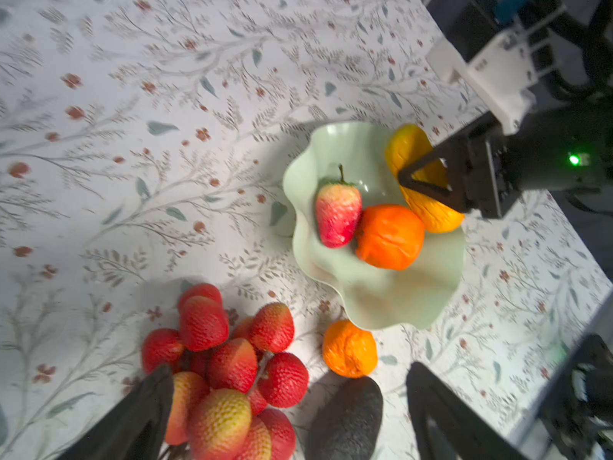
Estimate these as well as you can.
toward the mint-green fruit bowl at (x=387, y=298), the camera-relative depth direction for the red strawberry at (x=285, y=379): farther
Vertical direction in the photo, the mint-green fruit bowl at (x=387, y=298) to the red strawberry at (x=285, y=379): down.
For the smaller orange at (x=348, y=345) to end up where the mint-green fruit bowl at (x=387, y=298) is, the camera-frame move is 5.4 cm to the right, 2.9 cm up and 5.1 cm forward.
